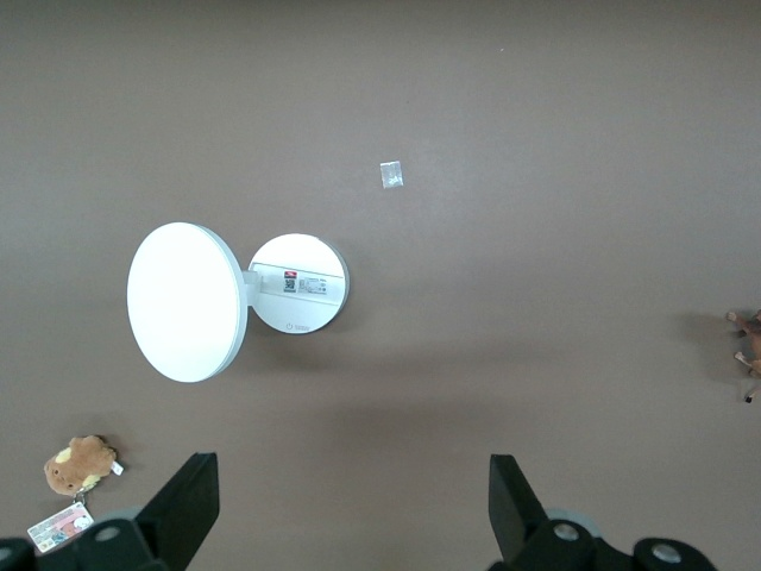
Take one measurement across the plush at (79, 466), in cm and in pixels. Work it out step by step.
Actual size ≈ 5.8 cm
Edge pixels: (64, 449), (95, 483)
Apparent size = sqrt((95 - 64)^2 + (483 - 449)^2) = 46 px
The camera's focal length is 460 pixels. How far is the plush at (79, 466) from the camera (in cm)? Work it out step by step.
Distance from the camera = focal length * actual size / apparent size = 460 * 5.8 / 46 = 58.0 cm
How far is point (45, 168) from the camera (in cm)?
57.6
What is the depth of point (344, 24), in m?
0.54
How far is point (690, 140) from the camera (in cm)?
53.5
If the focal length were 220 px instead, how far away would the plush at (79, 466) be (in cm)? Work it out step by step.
Distance from the camera = focal length * actual size / apparent size = 220 * 5.8 / 46 = 27.7 cm
